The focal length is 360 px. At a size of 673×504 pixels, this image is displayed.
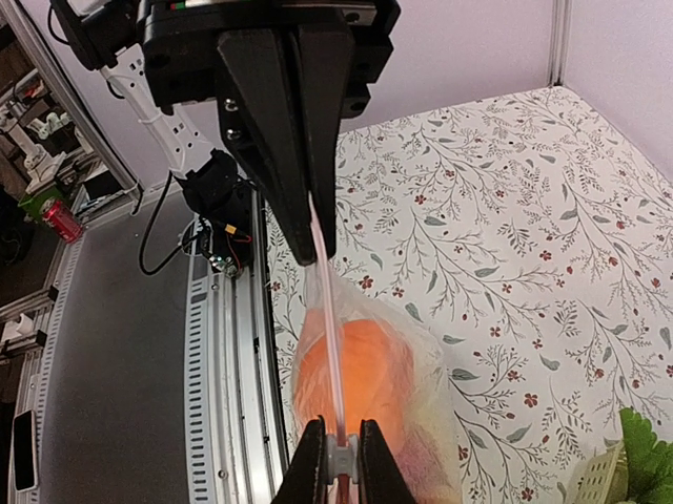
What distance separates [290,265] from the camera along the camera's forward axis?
51.8 cm

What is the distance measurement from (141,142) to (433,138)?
0.59m

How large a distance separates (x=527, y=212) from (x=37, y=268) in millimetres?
3202

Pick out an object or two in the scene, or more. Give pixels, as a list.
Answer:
- zipper (332, 347)

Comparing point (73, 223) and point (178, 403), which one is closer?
point (178, 403)

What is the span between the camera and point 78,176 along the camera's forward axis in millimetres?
988

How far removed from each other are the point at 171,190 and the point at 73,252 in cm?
30.1

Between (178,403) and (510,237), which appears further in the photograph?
(510,237)

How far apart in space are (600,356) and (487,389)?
14.9 centimetres

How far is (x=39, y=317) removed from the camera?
591 millimetres

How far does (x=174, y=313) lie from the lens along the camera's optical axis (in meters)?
0.51

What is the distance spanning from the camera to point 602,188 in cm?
46.7

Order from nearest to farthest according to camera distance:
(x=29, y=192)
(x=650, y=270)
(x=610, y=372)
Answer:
(x=610, y=372) → (x=650, y=270) → (x=29, y=192)

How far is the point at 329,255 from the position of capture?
0.12 m

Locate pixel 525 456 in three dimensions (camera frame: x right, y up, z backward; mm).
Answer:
(195, -215, -296)

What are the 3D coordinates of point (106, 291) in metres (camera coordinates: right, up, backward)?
(-0.437, -0.078, -0.581)

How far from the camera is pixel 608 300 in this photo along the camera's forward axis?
0.37m

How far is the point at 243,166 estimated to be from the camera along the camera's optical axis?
0.471 ft
